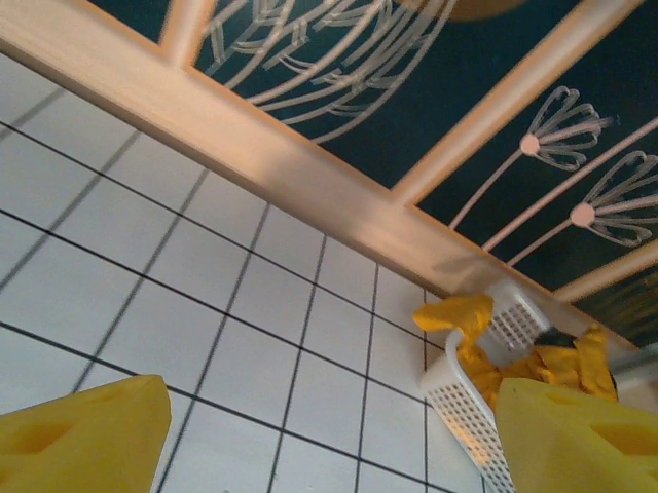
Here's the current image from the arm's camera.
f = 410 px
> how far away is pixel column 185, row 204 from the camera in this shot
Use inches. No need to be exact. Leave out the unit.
20
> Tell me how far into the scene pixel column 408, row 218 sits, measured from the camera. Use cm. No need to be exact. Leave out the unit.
62
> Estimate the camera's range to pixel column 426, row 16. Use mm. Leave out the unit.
419
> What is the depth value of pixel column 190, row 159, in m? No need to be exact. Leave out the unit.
0.57
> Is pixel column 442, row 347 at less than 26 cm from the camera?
No
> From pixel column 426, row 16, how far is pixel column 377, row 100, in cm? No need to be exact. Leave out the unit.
10
